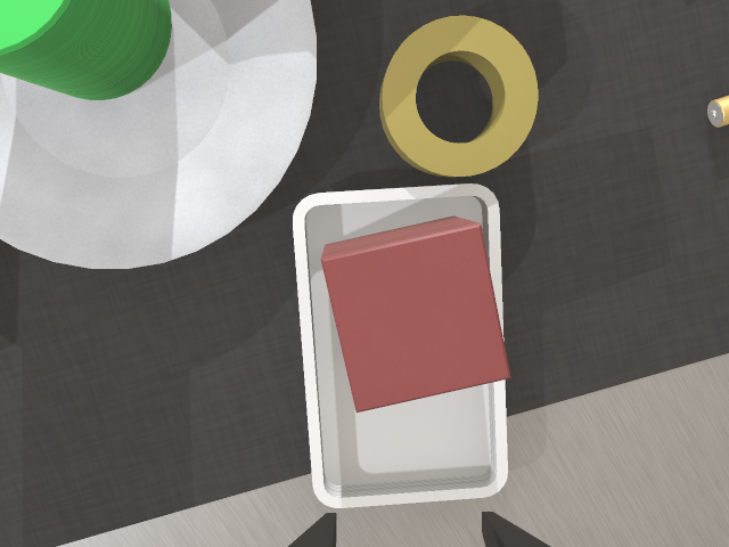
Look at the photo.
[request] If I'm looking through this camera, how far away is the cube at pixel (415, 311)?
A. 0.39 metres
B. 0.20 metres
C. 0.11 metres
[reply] B
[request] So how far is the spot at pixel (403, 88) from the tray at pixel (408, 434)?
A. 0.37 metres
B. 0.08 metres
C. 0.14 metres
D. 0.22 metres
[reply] C
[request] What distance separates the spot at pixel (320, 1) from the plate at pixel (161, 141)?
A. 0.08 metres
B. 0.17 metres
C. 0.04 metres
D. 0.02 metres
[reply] A
